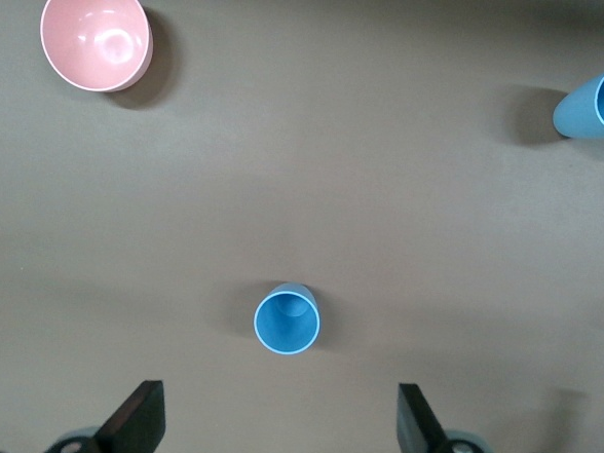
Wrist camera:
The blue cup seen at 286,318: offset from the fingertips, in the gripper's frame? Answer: left 21 mm, down 88 mm, forward 398 mm
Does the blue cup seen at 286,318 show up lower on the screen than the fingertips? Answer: no
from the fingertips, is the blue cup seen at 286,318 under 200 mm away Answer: no
